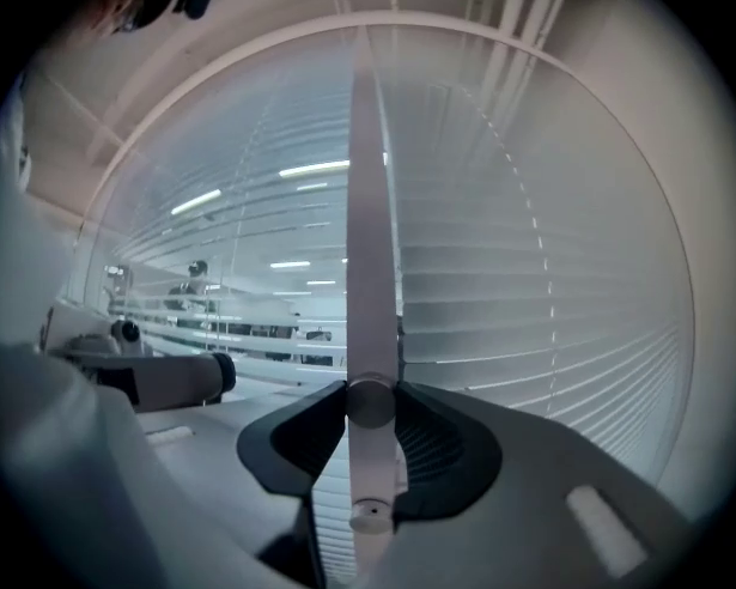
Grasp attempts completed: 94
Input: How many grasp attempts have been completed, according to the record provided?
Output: The record states that 94 grasp attempts have been completed.
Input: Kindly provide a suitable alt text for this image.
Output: A gripper faces a vertical bar between slatted blinds, seen through a wide-angle lens.
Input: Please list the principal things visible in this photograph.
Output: Gripper jaws, blinds, vertical bar, ceiling lights
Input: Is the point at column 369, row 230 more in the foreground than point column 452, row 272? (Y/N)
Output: Y
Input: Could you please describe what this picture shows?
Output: A fisheye view shows a gripper with dark jaws in front of a pale vertical bar, with slatted blinds on either side and a lit interior visible through the left-hand side.
